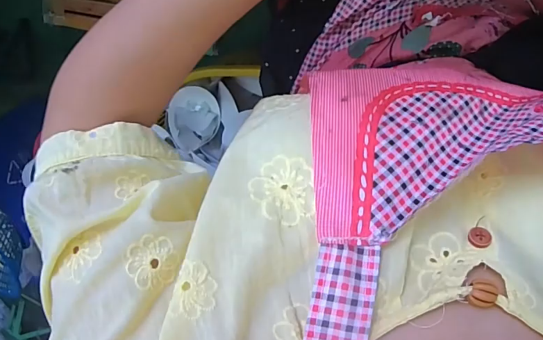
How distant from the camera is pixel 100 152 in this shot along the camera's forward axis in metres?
0.234

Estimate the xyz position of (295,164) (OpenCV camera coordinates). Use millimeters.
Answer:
(12, -3, 208)

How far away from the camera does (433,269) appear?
0.623ft

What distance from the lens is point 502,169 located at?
203 mm

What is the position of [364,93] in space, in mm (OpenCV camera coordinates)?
(50, -41, 222)

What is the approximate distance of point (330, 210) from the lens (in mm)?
189

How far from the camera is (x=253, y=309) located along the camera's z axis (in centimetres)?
17.9

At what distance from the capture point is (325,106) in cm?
21.8

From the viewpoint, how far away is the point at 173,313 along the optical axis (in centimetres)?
17.0

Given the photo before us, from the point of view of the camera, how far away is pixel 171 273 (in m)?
0.194

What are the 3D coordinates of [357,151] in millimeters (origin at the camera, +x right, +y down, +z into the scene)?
(41, -9, 200)

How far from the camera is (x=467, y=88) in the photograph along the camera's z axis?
0.744 feet

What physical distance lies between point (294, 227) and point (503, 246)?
0.345 feet
